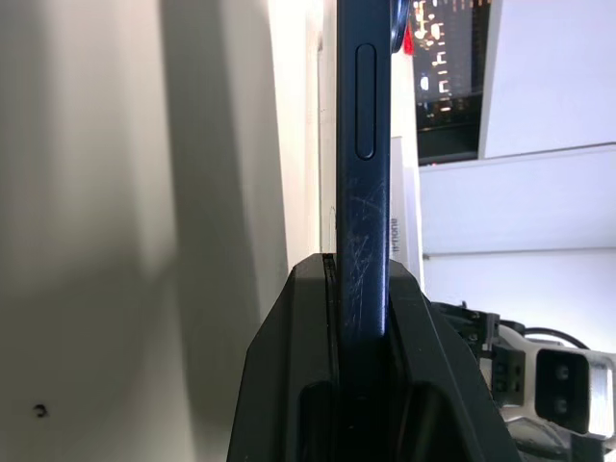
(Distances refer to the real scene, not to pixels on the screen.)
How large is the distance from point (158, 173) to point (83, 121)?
24 mm

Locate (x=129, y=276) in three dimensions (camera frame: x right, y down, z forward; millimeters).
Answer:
(-46, 10, 97)

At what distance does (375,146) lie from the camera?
0.216ft

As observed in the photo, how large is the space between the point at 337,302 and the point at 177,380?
68 mm

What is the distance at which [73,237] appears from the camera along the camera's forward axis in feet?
0.281

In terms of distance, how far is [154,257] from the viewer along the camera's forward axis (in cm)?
10.5

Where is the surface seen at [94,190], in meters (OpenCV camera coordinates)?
(-0.052, -0.011, 0.092)

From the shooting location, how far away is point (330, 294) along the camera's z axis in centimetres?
7.5

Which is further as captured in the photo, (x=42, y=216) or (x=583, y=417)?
(x=583, y=417)

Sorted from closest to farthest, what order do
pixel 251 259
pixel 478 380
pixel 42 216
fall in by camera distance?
pixel 478 380, pixel 42 216, pixel 251 259

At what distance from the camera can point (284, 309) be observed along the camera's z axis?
7.3 cm

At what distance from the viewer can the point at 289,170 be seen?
0.202 metres

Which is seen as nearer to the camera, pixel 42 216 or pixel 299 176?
pixel 42 216

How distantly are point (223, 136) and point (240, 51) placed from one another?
0.045 meters

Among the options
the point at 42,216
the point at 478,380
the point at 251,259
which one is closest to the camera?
the point at 478,380

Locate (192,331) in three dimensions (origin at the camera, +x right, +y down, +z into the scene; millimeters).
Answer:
(-35, 29, 115)

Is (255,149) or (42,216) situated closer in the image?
(42,216)

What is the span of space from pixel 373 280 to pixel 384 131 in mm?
26

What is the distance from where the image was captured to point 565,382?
0.207m

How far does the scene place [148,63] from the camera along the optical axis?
0.110 meters

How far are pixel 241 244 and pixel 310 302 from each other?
84 millimetres

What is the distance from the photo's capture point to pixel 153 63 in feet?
0.365
